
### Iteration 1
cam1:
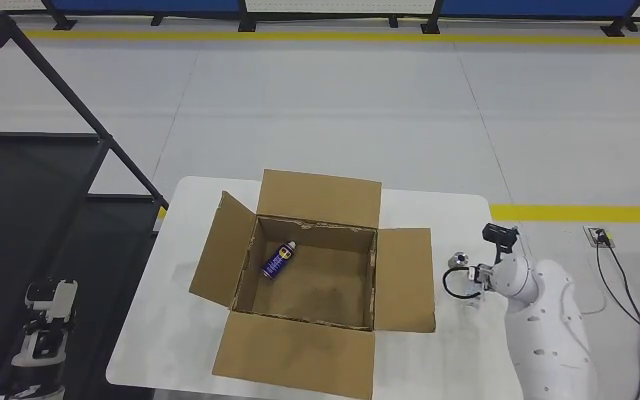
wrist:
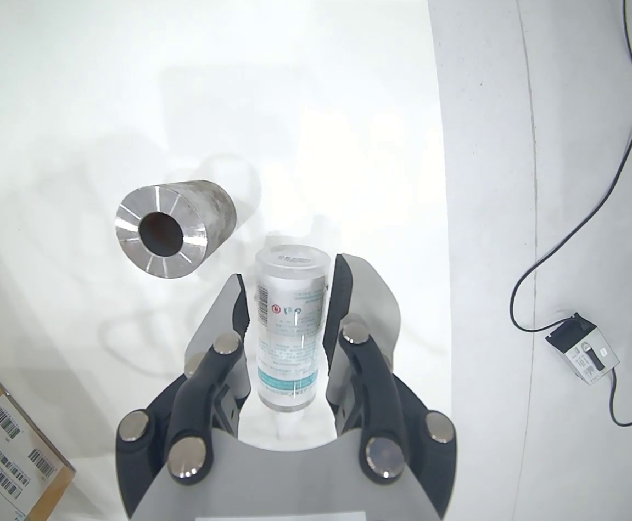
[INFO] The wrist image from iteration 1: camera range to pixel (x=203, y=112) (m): 0.133

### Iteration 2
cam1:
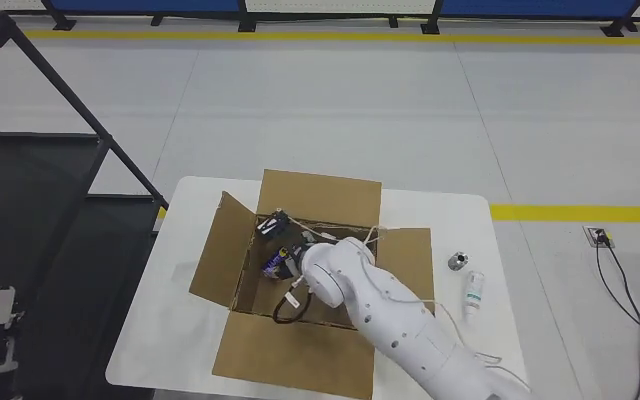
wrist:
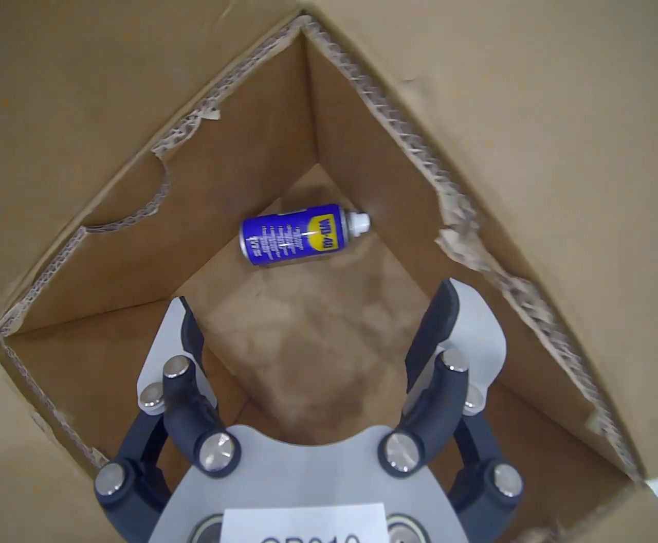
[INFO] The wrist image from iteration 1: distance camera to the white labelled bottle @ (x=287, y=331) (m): 0.110
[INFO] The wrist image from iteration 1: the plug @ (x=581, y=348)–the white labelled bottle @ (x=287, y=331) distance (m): 1.151
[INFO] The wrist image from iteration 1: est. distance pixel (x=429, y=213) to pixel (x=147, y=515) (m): 0.166
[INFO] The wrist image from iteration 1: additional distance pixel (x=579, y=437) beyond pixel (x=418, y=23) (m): 0.920
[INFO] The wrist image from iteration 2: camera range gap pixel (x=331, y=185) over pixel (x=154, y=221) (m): 0.097
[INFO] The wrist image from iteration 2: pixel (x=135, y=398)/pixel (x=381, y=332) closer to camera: pixel (x=135, y=398)
